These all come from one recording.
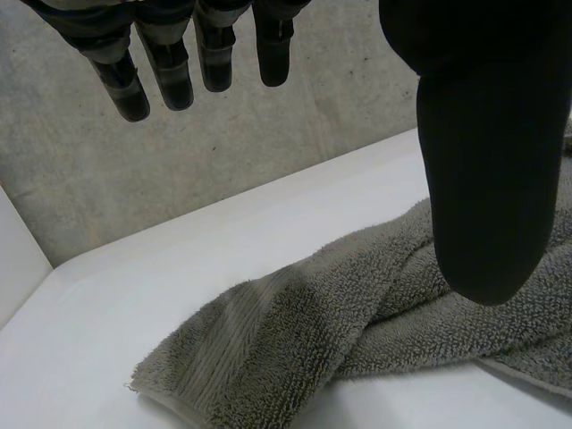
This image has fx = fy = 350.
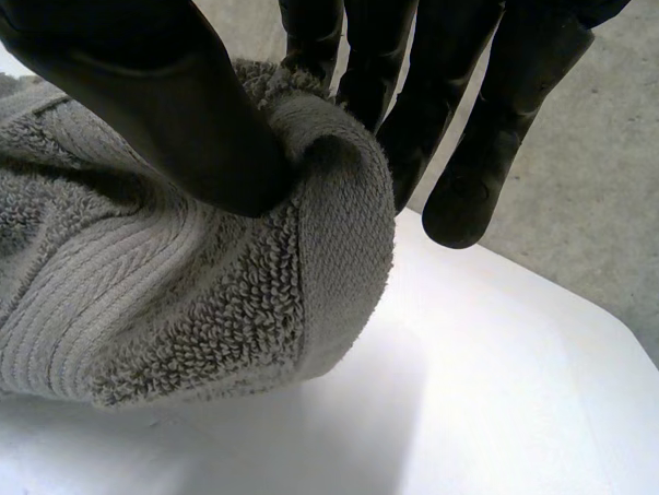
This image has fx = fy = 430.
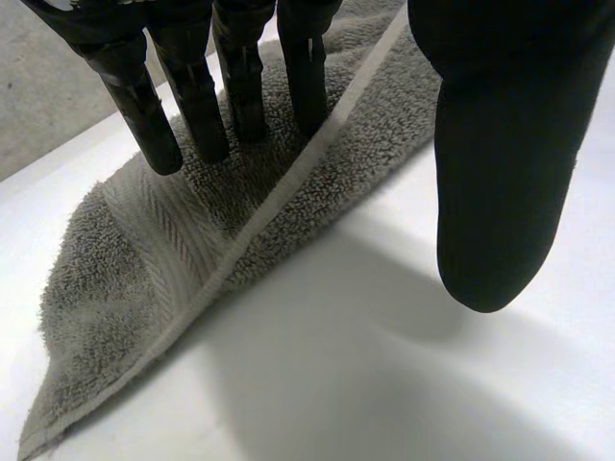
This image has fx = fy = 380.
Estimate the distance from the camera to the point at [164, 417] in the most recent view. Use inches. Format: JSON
{"estimate_in": 10.2}
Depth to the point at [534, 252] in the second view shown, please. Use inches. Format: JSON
{"estimate_in": 25.0}
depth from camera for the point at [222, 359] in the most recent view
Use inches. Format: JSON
{"estimate_in": 11.0}
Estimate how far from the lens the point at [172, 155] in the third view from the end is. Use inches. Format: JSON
{"estimate_in": 26.0}
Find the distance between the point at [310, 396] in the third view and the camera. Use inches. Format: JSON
{"estimate_in": 9.9}
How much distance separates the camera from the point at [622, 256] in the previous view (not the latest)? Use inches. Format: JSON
{"estimate_in": 23.5}
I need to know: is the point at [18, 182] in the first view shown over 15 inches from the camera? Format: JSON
{"estimate": true}
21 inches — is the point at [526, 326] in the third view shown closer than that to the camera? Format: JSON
{"estimate": true}
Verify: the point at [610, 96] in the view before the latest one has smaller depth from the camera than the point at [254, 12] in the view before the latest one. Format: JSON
{"estimate": true}
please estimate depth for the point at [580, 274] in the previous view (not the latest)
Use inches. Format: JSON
{"estimate_in": 24.5}
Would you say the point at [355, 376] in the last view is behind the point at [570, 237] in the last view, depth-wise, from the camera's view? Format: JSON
{"estimate": false}
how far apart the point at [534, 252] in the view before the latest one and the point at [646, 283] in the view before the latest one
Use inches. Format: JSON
{"estimate_in": 5.8}
